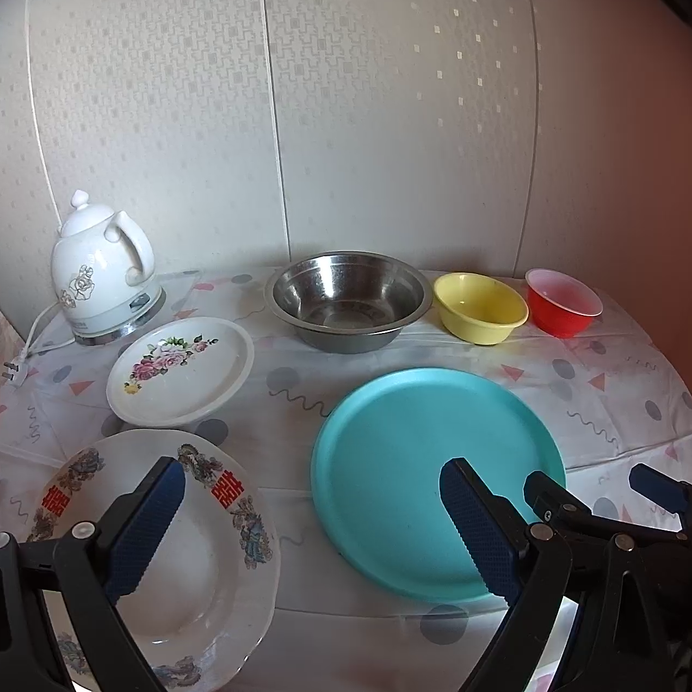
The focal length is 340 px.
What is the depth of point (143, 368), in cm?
33.4
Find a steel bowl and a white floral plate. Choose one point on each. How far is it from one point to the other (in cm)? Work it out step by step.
Steel bowl: at (345, 302), depth ≈ 41.2 cm
White floral plate: at (200, 609), depth ≈ 16.2 cm
Offset in the image plane ≈ 25.9 cm
Depth offset = 41.2 − 16.2 = 25.0 cm
Distance = √(offset in the image plane² + depth offset²) = √(25.9² + 25.0²) = 36.0 cm
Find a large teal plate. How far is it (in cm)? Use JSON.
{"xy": [382, 450], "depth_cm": 25.0}
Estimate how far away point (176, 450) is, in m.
0.22
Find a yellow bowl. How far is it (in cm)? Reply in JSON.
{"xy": [478, 307], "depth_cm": 37.9}
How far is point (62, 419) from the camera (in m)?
0.29
